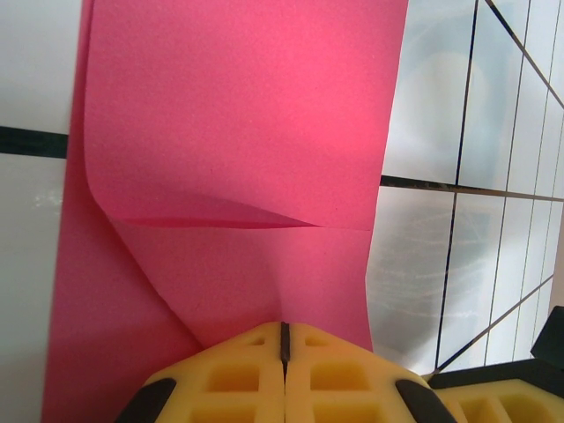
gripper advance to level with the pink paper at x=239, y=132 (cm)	1.1
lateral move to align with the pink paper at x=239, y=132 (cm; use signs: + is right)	-1.1
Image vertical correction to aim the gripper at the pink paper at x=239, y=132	up
